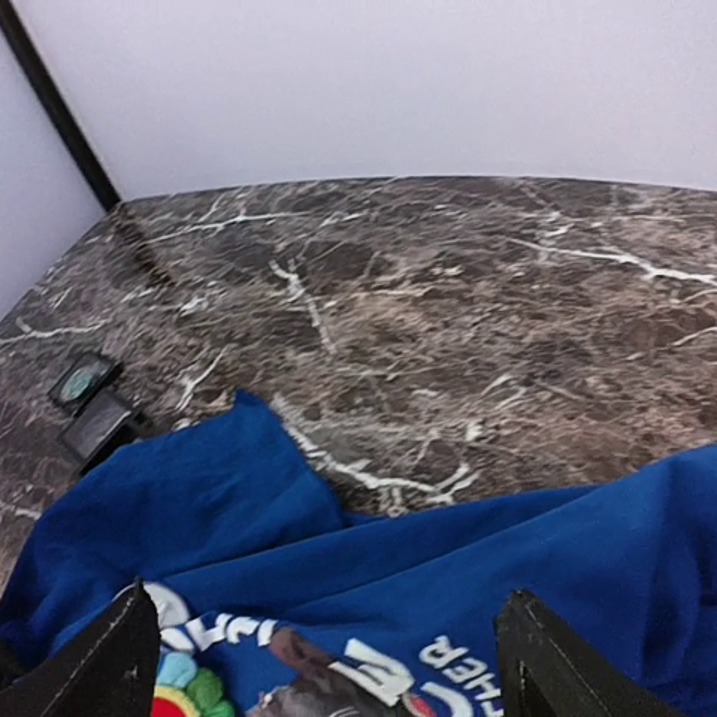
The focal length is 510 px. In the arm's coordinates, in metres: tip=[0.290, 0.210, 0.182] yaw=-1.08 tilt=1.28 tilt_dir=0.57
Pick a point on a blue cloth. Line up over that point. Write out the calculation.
Blue cloth: pixel (672, 563)
Spot straight below the gripper: (411, 697)
Error right in the picture ≈ 0.108 m
Error up in the picture ≈ 0.026 m
Picture right, in the arm's axes = (cos(yaw), sin(yaw)) = (cos(-1.08), sin(-1.08)) = (0.471, -0.882)
Picture up, in the arm's axes = (-sin(yaw), cos(yaw)) = (0.882, 0.471)
Move = error right × picture right + error up × picture up = 0.108 × (0.471, -0.882) + 0.026 × (0.882, 0.471) = (0.074, -0.083) m
Target = tip + move = (0.290, 0.210) + (0.074, -0.083) = (0.364, 0.127) m
Distance to move = √(0.074² + (-0.083)²) = 0.111 m
Lined up to begin with (within 0.02 m)? 0.111 ≥ 0.02, so no
